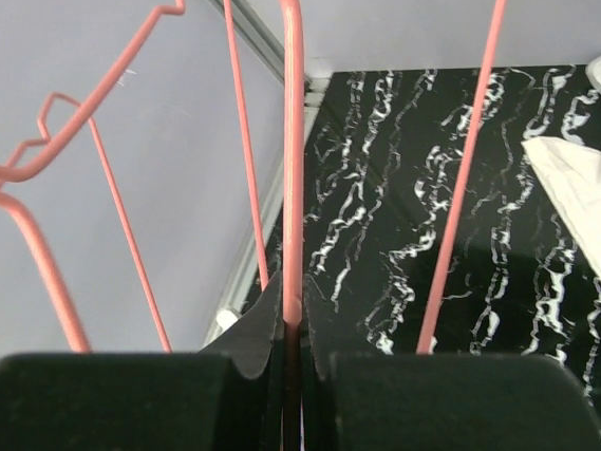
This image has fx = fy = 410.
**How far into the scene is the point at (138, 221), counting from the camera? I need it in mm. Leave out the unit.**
565

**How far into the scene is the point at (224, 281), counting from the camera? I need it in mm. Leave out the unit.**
720

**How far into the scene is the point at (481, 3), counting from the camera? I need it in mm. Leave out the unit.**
477

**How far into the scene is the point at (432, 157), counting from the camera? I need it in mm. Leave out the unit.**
563

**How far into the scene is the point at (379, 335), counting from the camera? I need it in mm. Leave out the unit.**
513

